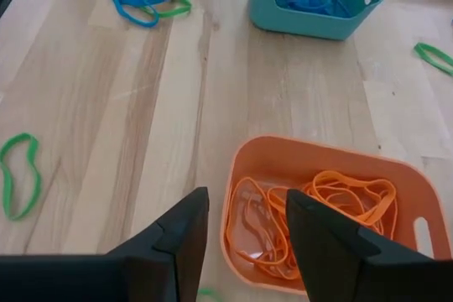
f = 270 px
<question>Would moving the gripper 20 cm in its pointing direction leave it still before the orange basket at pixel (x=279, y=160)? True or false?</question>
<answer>False.</answer>
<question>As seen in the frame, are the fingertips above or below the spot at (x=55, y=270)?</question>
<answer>Above.</answer>
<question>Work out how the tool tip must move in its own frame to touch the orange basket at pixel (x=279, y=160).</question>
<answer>Right 1.3 in; down 1.1 in; forward 4.2 in.</answer>
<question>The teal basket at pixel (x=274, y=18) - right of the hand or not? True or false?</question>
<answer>True.</answer>
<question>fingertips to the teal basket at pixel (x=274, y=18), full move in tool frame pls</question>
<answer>Right 1.9 in; up 3.6 in; forward 10.2 in.</answer>
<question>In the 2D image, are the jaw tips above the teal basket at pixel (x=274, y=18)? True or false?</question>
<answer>False.</answer>
